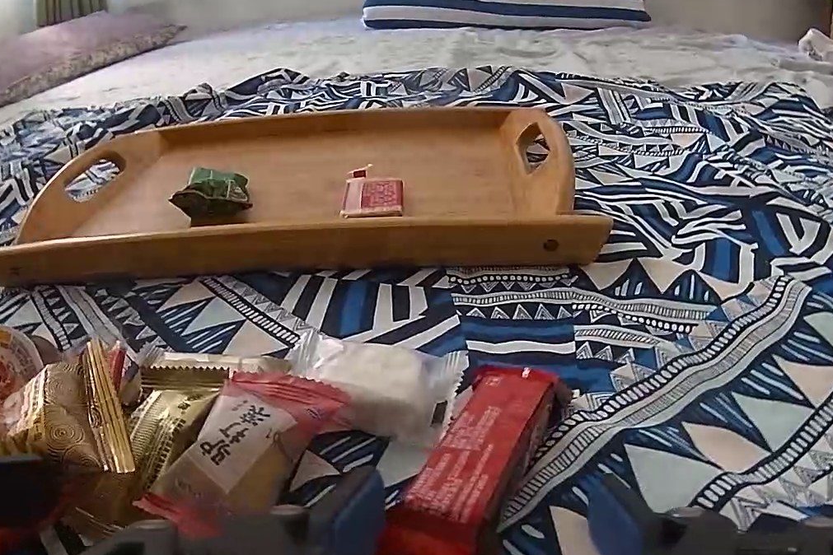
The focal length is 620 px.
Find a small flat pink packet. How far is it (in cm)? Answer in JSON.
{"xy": [372, 197], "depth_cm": 35.4}
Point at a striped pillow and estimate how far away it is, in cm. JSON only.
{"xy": [503, 6], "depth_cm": 120.5}
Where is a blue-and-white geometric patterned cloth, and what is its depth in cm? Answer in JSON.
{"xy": [783, 319], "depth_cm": 26.1}
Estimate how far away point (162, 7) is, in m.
1.514
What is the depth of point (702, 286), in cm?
28.0
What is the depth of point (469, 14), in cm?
121.3
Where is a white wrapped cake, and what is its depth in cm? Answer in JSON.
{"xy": [372, 375], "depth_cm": 20.8}
